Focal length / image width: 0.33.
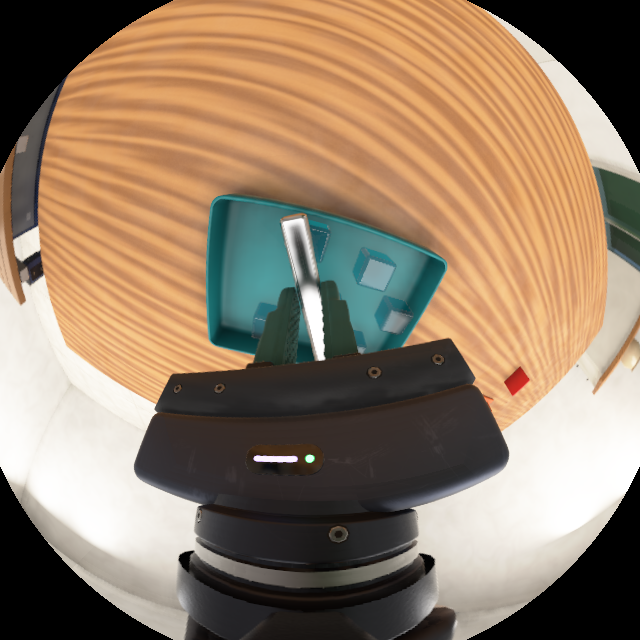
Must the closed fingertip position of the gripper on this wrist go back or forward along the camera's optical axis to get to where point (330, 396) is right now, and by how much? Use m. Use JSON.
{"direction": "back", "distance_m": 0.096}

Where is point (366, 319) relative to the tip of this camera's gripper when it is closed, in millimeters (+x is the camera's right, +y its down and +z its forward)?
(58, 17, 77)

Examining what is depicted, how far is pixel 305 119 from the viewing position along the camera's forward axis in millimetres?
116

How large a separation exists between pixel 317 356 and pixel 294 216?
116 millimetres

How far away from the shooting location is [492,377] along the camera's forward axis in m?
0.326

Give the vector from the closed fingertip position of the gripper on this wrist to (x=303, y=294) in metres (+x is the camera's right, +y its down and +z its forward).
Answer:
(-0.005, -0.001, -0.004)

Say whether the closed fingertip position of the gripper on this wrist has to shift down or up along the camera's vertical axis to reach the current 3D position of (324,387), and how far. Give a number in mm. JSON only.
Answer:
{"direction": "down", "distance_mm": 37}

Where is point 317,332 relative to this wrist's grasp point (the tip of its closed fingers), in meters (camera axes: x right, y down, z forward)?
(0.005, 0.027, 0.016)

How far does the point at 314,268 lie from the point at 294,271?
0.044ft

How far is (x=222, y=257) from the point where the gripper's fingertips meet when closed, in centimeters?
9.8

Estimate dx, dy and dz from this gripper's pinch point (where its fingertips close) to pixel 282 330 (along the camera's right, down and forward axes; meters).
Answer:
(-0.012, 0.023, -0.045)

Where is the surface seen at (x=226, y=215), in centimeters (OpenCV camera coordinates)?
(-8.1, -9.1, 15.6)

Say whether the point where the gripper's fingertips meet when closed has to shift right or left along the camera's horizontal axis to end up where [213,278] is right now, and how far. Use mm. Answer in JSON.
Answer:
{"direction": "left", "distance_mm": 89}

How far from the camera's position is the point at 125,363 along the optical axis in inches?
11.05

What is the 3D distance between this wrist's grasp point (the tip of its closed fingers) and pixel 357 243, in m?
0.071

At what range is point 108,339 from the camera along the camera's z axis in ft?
0.806

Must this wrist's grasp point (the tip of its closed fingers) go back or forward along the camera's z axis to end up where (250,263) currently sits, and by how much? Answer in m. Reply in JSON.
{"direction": "forward", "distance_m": 0.036}

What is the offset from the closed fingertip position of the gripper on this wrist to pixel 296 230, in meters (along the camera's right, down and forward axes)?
(-0.007, -0.037, -0.030)

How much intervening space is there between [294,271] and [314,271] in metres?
0.013

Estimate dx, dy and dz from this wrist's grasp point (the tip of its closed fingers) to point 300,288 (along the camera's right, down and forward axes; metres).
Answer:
(-0.007, -0.004, -0.006)
